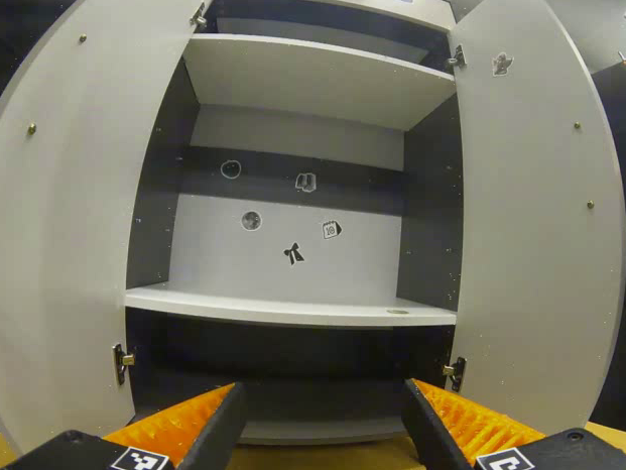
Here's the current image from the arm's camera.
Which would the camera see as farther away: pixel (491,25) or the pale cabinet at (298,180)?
The pale cabinet at (298,180).
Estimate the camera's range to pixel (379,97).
56.8 cm.
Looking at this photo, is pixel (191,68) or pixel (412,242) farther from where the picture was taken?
Pixel (412,242).
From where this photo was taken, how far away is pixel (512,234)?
33.2 cm.
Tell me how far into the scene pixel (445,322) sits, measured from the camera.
40.6 cm.
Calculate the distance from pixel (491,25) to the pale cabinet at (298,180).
50.0 cm.
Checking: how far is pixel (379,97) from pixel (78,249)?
56.6 cm.
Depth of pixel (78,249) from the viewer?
22.1 cm.
